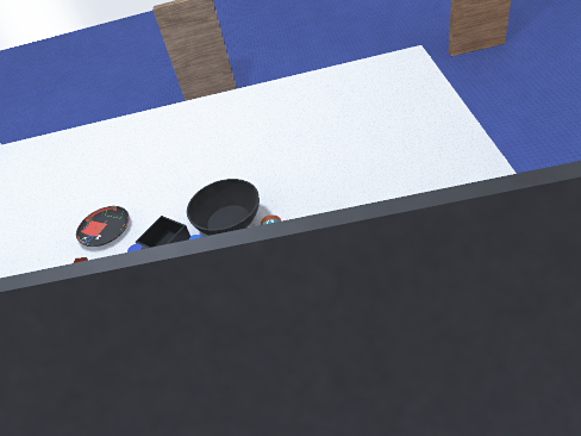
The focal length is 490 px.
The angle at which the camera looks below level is 44°.
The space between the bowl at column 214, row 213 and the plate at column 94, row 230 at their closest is 7.2 inches.
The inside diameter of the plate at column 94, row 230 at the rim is 5.4 inches.
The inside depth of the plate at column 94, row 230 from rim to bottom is 0.6 inches.
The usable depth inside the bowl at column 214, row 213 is 2.2 inches.
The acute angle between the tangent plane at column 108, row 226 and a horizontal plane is 0°.
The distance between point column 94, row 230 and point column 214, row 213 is 12.8 inches.
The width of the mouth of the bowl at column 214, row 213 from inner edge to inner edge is 6.5 inches.
